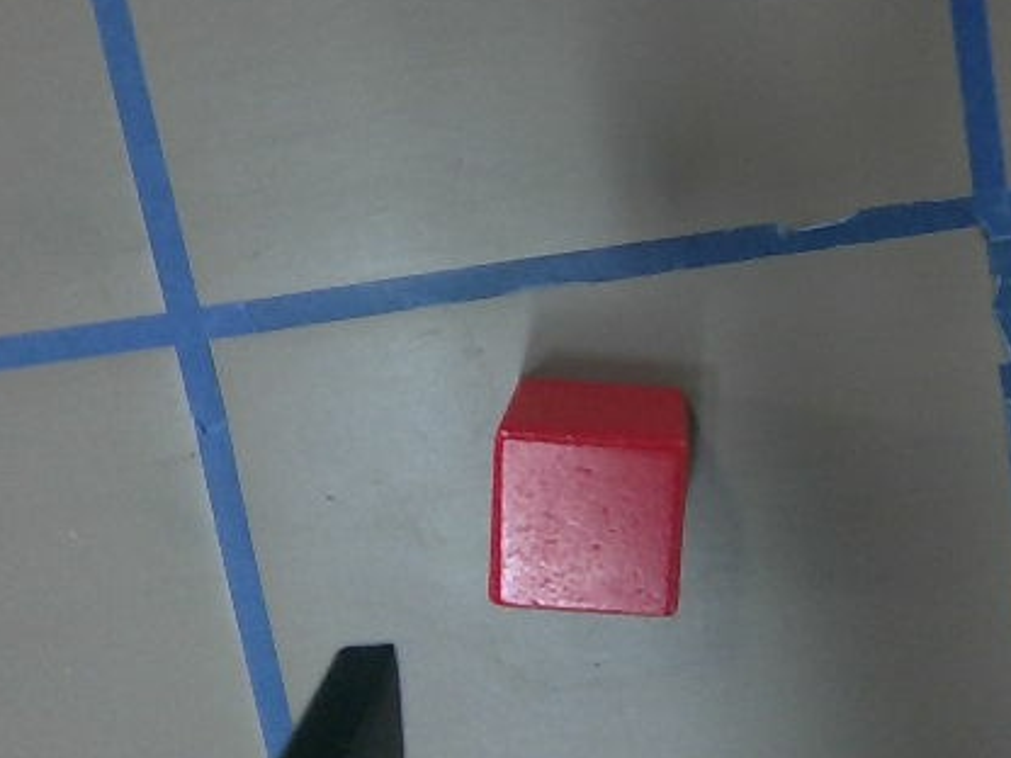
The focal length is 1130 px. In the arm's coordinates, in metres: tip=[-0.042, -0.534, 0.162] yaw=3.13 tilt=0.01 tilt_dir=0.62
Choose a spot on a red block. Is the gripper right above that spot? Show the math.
Red block: at (589, 455)
Spot straight below the gripper: (698, 382)
Error right in the image ~ -0.029 m
Error up in the image ~ -0.007 m
Image right, in the arm's axes = (cos(yaw), sin(yaw)) = (cos(3.13), sin(3.13)) = (-1.000, 0.012)
Image up, in the arm's axes = (-sin(yaw), cos(yaw)) = (-0.012, -1.000)
Move = error right * image right + error up * image up = -0.029 * (-1.000, 0.012) + (-0.007) * (-0.012, -1.000) = (0.029, 0.007) m
New position = tip + move = (-0.042, -0.534) + (0.029, 0.007) = (-0.013, -0.527) m
Length of the move = sqrt(0.029**2 + 0.007**2) = 0.030 m
Lined up (within 0.02 m)? 0.030 >= 0.02, so no
